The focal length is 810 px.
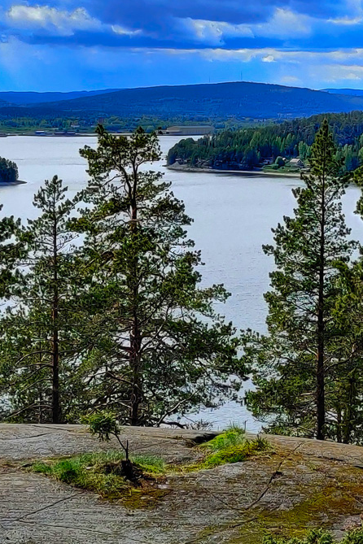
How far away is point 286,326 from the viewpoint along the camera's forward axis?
28049 millimetres

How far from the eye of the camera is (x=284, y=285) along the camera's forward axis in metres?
27.6

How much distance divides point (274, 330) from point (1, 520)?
17513 millimetres

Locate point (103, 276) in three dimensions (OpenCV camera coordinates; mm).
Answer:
(-2467, 149, 26005)

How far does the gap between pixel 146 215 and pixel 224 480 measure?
14.0 m

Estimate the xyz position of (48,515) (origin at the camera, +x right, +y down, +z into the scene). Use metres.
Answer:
(-2.01, 3.68, 12.13)

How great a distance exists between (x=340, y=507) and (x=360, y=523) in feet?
2.85

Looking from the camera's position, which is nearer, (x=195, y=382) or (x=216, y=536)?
(x=216, y=536)

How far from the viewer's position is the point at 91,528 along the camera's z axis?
1156cm

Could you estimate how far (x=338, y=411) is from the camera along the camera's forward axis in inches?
1227

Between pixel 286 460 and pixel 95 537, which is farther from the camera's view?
pixel 286 460

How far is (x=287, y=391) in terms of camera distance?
91.9ft

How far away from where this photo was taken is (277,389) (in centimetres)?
2804

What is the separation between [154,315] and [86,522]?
14.2 m

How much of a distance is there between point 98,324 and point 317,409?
8033mm

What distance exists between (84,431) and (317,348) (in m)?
12.9

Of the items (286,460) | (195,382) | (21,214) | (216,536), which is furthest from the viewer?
(21,214)

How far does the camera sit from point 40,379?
2929 centimetres

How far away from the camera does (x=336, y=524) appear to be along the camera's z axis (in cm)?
1154

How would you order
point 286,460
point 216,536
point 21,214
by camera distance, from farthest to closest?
point 21,214 → point 286,460 → point 216,536

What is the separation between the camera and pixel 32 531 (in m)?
11.5

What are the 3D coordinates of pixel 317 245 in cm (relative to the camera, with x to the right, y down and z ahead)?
(458, -86, 2718)

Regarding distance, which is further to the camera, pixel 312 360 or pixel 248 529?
pixel 312 360
